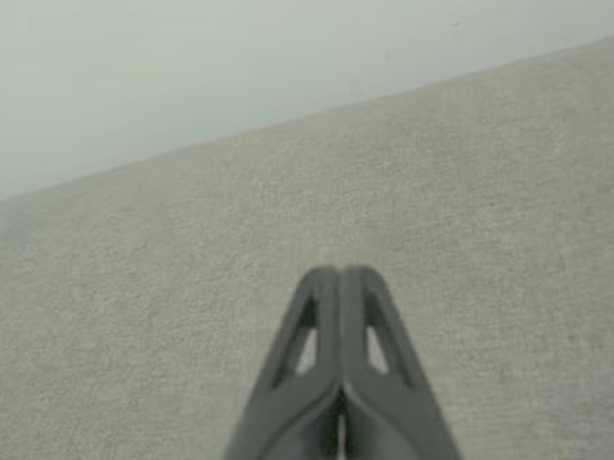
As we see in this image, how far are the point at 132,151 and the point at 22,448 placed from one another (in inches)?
19.29

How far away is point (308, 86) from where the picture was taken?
0.677m

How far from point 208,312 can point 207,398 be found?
0.057 m

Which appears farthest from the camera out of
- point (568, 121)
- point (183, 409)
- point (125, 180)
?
point (125, 180)

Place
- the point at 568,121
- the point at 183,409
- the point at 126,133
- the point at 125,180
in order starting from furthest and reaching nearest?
the point at 126,133, the point at 125,180, the point at 568,121, the point at 183,409

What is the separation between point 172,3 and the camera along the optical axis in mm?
647

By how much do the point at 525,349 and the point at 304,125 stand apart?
0.289 meters

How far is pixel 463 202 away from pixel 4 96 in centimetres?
58.3

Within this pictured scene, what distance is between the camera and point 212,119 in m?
0.716

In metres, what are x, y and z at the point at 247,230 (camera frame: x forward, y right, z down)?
(0.388, -0.035, 0.000)

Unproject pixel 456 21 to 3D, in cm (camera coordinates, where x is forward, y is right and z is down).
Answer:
(61.7, 13.7, -19.3)

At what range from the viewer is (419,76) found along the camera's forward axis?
65.5 cm

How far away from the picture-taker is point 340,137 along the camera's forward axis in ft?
1.482

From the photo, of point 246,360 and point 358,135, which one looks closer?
point 246,360

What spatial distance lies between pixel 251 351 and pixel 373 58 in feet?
1.376

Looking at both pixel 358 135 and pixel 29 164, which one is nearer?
pixel 358 135

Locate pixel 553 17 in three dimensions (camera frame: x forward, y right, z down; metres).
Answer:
(0.601, 0.222, -0.193)

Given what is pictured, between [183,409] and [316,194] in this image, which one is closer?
[183,409]

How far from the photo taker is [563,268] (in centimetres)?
27.7

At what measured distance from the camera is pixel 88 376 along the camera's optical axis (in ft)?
1.086

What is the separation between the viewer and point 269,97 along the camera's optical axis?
2.265 feet

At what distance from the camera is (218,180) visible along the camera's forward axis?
17.97 inches

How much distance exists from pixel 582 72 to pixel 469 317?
0.726 ft
